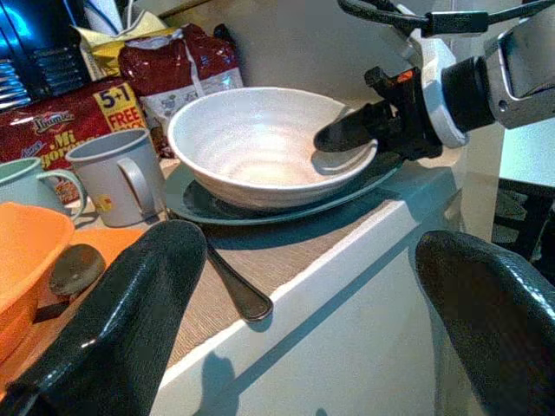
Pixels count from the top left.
Estimate the true distance between point column 415, row 70 and the dark teal plate at column 286, row 211. -> 13.3 centimeters
Please report the distance between the lens and the dark teal plate at column 286, row 211. -> 26.5 centimeters
I'd like the distance from the camera to point column 450, row 280. -> 8.6 centimeters
Say whether point column 133, row 184 sits closer to the lens than point column 447, row 283 does. Yes or no? -> No
Is point column 311, row 133 in front of point column 415, row 70, as seen from the camera? Yes or no? -> No
closer one? point column 50, row 102 / point column 335, row 382 -> Point column 335, row 382
What is the true 3D distance from point column 450, row 280 to point column 311, row 133? -> 27.0 centimeters
